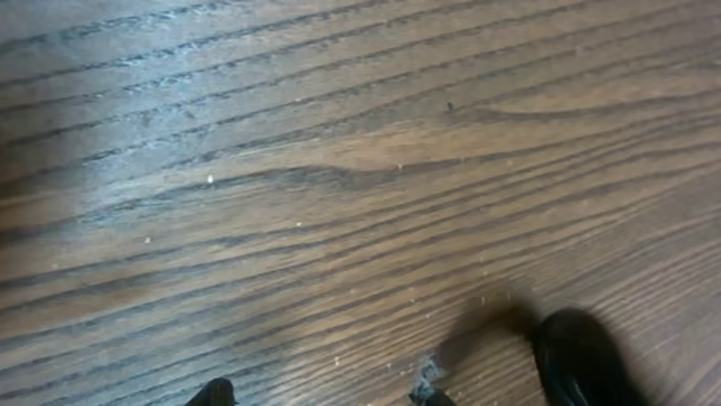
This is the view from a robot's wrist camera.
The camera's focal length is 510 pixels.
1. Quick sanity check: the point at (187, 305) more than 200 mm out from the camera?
No.
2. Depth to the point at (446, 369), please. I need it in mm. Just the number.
170
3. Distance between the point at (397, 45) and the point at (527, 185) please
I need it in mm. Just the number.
71
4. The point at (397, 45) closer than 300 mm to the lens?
Yes.
